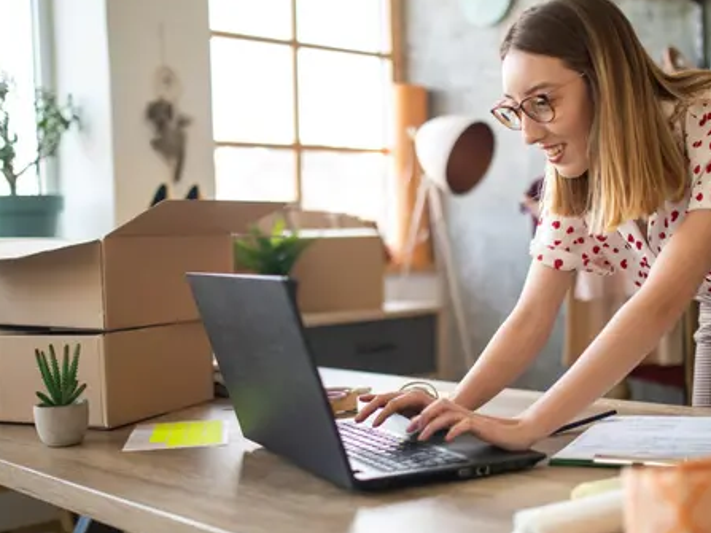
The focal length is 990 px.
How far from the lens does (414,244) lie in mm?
4208

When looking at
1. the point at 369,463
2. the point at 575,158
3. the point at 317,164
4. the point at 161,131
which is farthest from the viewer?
the point at 317,164

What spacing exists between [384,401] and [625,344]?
12.7 inches

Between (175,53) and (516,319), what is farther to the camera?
(175,53)

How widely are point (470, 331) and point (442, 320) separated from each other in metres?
0.54

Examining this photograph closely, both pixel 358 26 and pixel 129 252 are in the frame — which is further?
pixel 358 26

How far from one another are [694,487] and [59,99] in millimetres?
2873

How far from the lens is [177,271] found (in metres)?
1.65

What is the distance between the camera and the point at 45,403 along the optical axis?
1355 millimetres

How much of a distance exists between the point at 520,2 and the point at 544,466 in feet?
10.5

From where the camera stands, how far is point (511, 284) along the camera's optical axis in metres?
4.08

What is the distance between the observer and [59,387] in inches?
53.8

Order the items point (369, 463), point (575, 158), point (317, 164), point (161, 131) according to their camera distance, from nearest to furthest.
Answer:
point (369, 463) < point (575, 158) < point (161, 131) < point (317, 164)

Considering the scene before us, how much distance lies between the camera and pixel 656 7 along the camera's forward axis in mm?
3588

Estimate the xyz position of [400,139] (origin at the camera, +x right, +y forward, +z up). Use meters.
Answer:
(0.19, 4.29, 0.55)

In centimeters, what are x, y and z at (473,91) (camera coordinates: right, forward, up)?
(50, 419, 75)

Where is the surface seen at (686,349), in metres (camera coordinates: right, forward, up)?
(1.02, 3.01, -0.26)

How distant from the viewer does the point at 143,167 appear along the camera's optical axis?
3110mm

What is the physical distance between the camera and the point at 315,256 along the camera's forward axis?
3306mm

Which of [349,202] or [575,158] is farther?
[349,202]

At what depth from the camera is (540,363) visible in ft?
13.2

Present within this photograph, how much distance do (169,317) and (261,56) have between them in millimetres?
2484

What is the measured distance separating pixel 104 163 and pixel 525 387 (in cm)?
192
